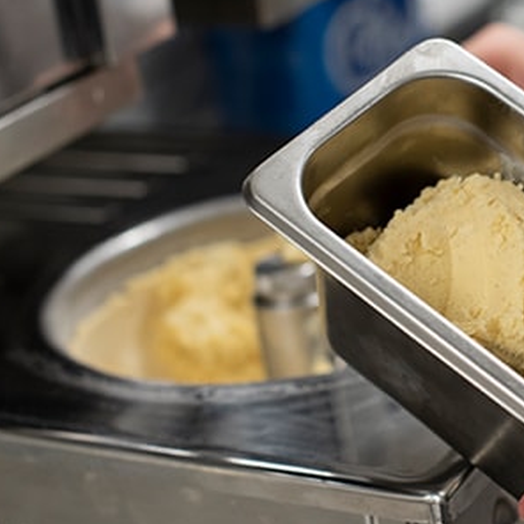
Identify the one closer to the camera: the blue container at <314, 53> or the round metal bowl. Reply in plain English. Pretty sure it's the round metal bowl.
How big is the depth gap between the spot at <110, 36> and the scoop of ice cream at <500, 275>? Reply in plain English. By about 148 mm.
Give the depth of the spot at <36, 71> relative to the camera. Reply in plain English. Roughly 884 mm from the viewpoint.
Work out how far the spot at <314, 436> is from the camera's viewpoint. Reply in plain English. It's about 819 mm away.
Checking: how far is the scoop of ice cream at <500, 275> from the round metal bowl at <121, 271>? Reply in plain English. Roughly 280 mm in a straight line.
Measure how far the blue container at <314, 53> and the spot at <36, 71> are from each other. Reply in plain English. That's roughly 397 mm.
Please tell me the depth of the spot at <41, 478> as seen from the camera. Reply in plain English. 836 mm, roughly.
